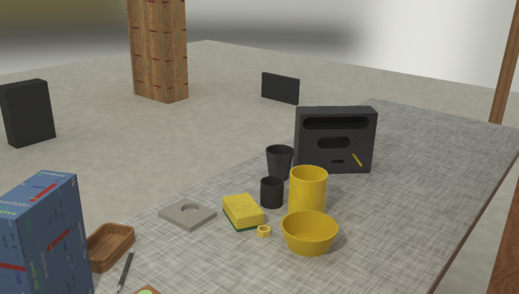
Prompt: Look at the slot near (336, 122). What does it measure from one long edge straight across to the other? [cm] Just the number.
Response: 3

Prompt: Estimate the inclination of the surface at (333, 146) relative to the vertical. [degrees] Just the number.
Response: 85

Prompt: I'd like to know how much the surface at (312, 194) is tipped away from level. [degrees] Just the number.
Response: 90

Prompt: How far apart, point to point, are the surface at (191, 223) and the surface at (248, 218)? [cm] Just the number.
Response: 11

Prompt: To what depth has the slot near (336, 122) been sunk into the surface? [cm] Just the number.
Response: 5

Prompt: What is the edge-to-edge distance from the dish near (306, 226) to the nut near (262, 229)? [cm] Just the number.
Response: 3

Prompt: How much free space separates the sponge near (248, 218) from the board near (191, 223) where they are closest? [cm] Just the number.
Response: 2

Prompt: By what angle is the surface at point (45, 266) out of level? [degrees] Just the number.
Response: 90

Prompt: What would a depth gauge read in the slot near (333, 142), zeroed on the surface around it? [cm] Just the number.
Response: 3

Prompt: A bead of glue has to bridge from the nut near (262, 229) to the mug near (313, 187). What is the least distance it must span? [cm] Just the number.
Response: 8

